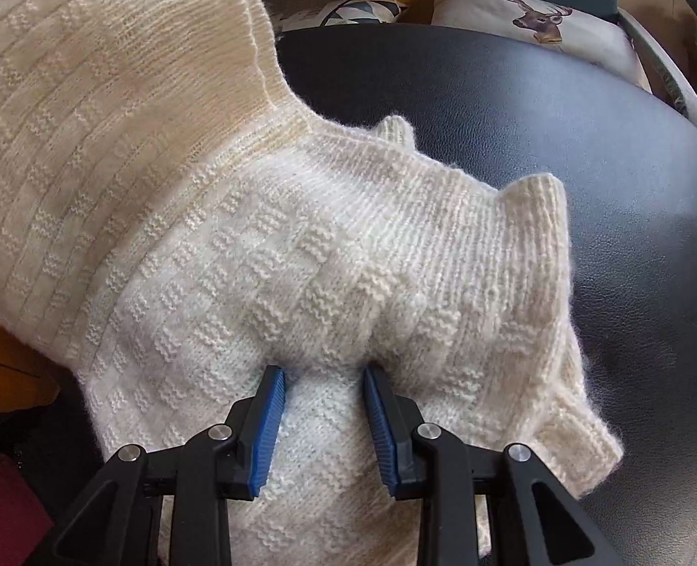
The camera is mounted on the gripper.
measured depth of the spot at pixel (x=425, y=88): 21 cm
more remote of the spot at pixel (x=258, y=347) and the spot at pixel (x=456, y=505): The spot at pixel (x=258, y=347)
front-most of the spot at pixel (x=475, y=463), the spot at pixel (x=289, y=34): The spot at pixel (x=475, y=463)
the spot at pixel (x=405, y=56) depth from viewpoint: 24 cm
